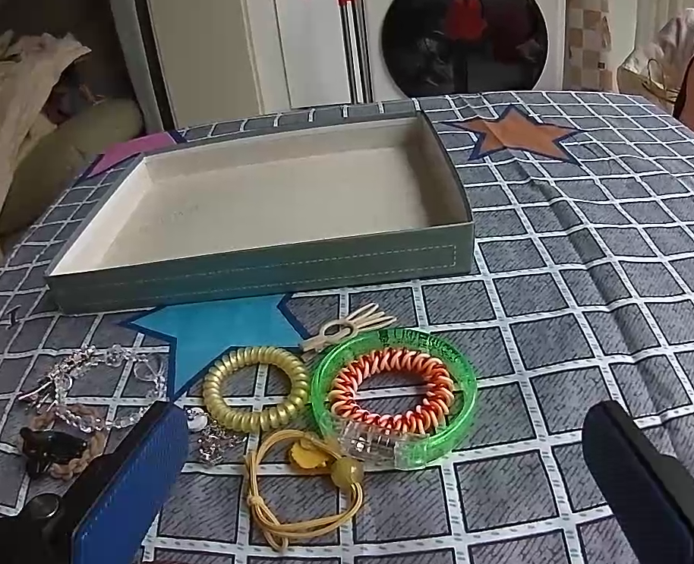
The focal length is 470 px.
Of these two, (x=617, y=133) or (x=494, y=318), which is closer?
(x=494, y=318)

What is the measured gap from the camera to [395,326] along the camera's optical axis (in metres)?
0.256

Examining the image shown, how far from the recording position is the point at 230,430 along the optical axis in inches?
8.45

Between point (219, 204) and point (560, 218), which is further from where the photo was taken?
point (219, 204)

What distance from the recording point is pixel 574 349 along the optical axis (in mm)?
220

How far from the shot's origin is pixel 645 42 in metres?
1.003

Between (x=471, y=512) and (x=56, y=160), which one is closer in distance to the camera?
(x=471, y=512)

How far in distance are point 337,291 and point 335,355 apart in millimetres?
66

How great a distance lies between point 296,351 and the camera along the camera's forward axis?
0.825 ft

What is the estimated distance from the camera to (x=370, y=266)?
0.908 ft

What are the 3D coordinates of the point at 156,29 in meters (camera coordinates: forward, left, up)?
(1.013, 0.505, 0.647)

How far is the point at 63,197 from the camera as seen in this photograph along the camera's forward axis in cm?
48.9

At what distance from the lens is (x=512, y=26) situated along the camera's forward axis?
3.831ft

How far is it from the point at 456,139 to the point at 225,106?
883 mm

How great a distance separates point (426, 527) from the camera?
16.3 cm

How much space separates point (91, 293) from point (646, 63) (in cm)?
118.9

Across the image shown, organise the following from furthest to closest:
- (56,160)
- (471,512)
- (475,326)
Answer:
(56,160)
(475,326)
(471,512)

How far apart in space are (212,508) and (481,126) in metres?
0.439

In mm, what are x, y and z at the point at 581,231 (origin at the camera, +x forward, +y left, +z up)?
(296, -163, 35)

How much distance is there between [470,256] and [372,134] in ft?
0.702

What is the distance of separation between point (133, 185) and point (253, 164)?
125 mm

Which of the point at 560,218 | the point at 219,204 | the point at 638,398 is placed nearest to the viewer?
the point at 638,398

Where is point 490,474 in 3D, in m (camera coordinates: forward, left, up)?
(0.178, -0.059, -0.081)
